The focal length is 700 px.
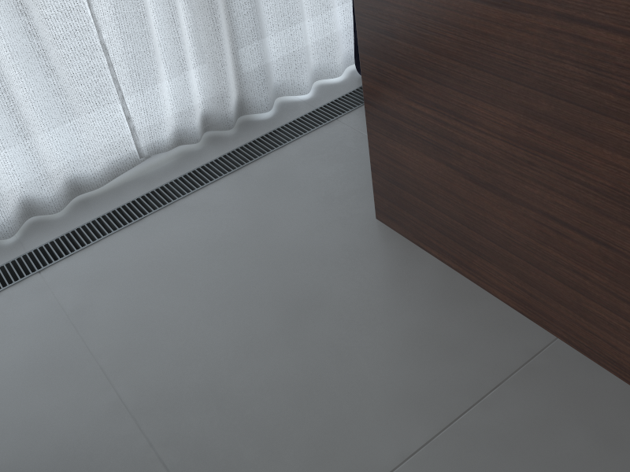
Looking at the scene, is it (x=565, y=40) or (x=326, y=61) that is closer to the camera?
(x=565, y=40)

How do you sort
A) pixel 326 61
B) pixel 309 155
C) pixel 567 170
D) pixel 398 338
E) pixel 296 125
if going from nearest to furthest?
pixel 567 170 < pixel 398 338 < pixel 309 155 < pixel 296 125 < pixel 326 61

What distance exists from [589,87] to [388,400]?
0.72 metres

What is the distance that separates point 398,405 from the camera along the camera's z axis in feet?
4.70

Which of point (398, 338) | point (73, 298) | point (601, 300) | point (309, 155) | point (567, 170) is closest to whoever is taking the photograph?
point (567, 170)

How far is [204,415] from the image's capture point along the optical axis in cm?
147

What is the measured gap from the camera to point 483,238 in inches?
61.0

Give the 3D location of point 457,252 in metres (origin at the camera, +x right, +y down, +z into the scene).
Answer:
(0.33, 0.04, 1.66)

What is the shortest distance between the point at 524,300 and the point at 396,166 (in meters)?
0.42

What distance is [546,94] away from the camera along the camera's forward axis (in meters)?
1.20

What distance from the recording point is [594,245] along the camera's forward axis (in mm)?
1290

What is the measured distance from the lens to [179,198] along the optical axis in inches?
81.9

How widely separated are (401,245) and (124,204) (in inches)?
33.9

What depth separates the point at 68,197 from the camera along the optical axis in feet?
6.93

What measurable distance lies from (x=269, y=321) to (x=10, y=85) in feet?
3.15

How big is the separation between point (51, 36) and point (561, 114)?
1366 millimetres

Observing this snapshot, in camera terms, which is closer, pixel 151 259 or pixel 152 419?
pixel 152 419

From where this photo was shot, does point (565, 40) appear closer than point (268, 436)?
Yes

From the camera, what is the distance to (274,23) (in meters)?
2.30

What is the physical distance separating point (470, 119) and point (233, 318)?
0.72 m

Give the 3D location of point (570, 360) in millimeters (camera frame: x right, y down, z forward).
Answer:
(519, 252, 1463)

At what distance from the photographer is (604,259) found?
1287 millimetres

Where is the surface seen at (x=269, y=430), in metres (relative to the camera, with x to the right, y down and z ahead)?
(-0.09, 0.39, 1.42)
